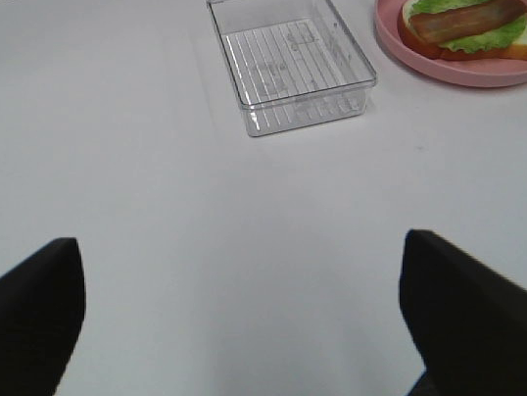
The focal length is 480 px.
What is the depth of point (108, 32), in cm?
60.8
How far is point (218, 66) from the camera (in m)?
0.552
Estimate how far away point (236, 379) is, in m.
0.332
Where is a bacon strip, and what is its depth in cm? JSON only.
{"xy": [435, 28], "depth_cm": 51.9}
